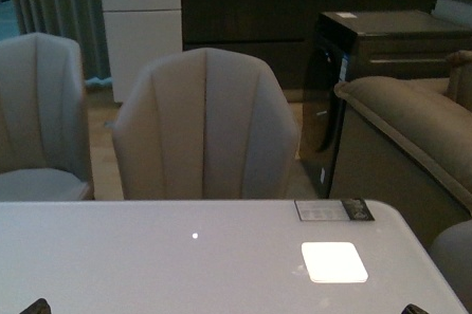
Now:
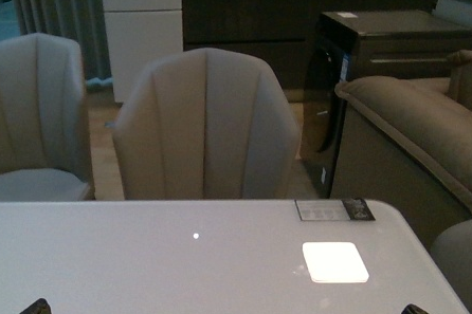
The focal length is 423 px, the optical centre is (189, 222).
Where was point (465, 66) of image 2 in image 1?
[464, 66]
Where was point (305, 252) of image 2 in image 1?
[304, 252]
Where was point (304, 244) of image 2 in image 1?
[303, 244]
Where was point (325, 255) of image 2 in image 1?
[324, 255]
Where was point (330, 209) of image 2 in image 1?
[330, 210]
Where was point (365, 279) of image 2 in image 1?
[364, 279]
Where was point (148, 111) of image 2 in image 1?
[148, 111]
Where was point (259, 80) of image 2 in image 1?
[259, 80]
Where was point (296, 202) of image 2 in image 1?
[296, 202]
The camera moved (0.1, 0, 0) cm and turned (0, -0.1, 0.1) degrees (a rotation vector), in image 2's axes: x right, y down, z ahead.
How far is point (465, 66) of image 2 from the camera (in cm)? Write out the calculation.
In image 1: (464, 66)
Lens distortion: small
Corrected for the turn = (464, 66) rotated by (0, 0.1, -0.1) degrees = (465, 65)
Disparity in y = 65 - 66 = -1 px, too small to triangulate
Estimated depth ≈ 142.6 cm
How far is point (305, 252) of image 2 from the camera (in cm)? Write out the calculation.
In image 1: (304, 252)
Lens distortion: small
Corrected for the turn = (304, 252) rotated by (0, 0.1, -0.1) degrees = (305, 252)
Disparity in x = 305 - 305 = 0 px, too small to triangulate
Estimated depth ≈ 70.6 cm
